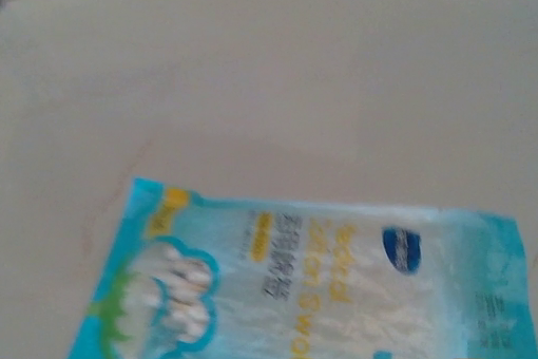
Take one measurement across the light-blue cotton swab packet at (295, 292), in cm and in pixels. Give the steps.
Real size ≈ 17.8 cm
Opposite edges: (110, 251), (537, 347)
Size in the image = √((537 - 110)² + (347 - 251)²) = 438 px
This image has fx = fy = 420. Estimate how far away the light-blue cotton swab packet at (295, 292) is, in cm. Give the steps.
Distance from the camera = focal length × real size / size in the image = 420 × 17.8 / 438 = 17.1 cm
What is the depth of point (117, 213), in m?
0.226
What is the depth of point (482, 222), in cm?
17.4
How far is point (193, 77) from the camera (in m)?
0.275
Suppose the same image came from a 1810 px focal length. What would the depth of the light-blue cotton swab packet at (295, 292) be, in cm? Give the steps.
Distance from the camera = focal length × real size / size in the image = 1810 × 17.8 / 438 = 73.6 cm
